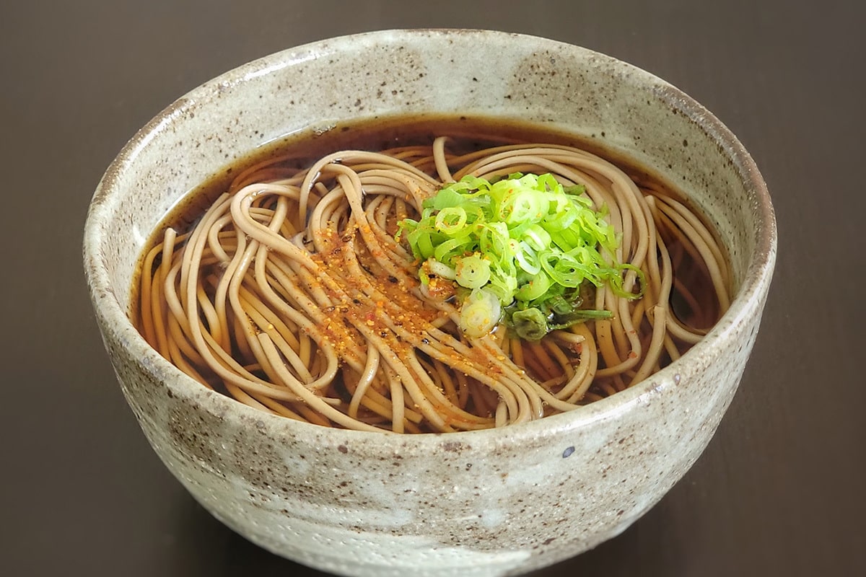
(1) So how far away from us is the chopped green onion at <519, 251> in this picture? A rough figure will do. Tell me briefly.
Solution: It's roughly 0.34 meters from the lens.
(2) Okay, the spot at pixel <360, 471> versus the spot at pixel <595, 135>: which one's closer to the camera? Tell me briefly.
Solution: The spot at pixel <360, 471>, I think.
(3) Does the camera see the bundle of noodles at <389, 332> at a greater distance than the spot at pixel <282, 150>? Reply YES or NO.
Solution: NO.
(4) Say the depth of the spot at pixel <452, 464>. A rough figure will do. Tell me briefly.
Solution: It's about 0.28 meters away.
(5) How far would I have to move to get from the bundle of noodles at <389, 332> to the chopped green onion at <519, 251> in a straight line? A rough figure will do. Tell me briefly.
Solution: 0.04 meters or so.
